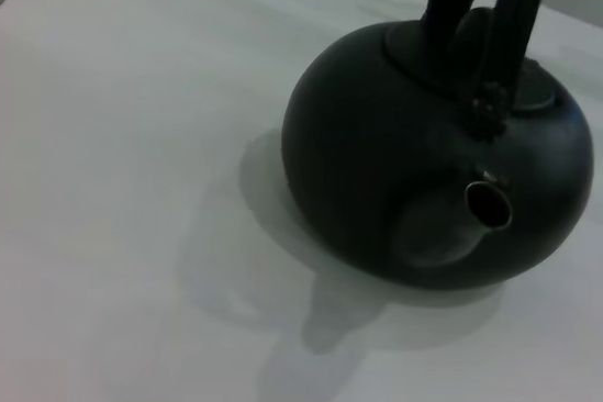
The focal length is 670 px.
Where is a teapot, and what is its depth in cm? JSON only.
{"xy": [438, 152], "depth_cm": 23.7}
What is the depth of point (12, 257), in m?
0.26
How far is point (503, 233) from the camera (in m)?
0.25
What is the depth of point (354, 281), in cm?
28.5
